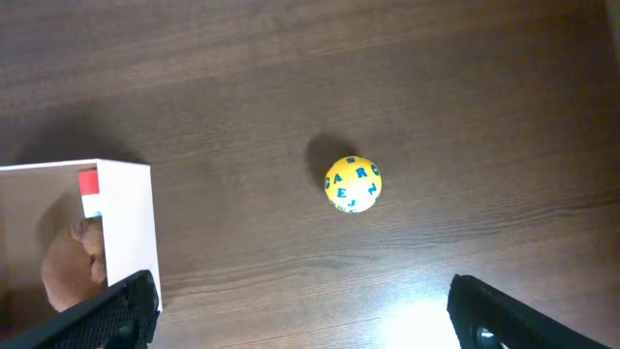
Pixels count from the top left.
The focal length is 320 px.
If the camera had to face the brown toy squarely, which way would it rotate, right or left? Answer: left
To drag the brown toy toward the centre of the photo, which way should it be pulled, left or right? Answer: right
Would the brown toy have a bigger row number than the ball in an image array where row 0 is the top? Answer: yes
